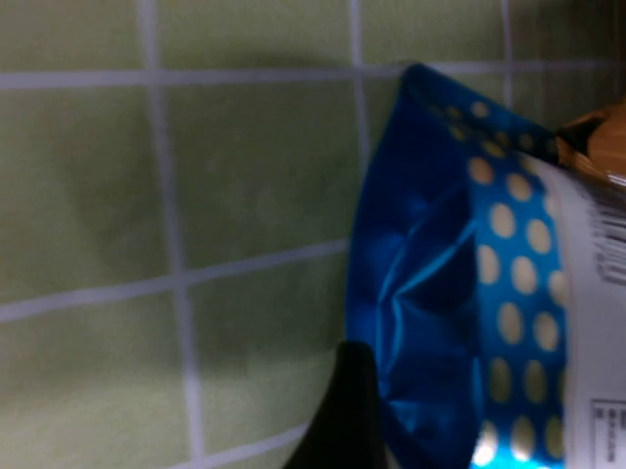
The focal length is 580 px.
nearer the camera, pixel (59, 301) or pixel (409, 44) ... pixel (59, 301)
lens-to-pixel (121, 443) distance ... 0.120 m
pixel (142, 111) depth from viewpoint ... 0.120 m
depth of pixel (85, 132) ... 0.115 m
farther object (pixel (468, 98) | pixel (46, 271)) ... pixel (468, 98)
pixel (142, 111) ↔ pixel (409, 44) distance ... 0.072 m
